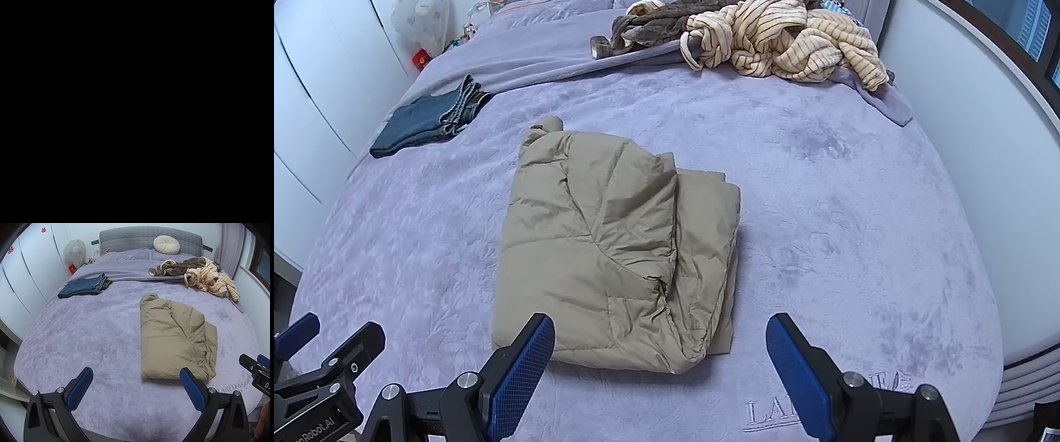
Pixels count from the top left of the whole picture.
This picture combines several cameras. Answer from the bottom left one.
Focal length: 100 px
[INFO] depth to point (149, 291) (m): 0.604
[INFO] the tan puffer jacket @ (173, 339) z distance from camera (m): 0.312
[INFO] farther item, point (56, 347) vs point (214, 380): point (56, 347)
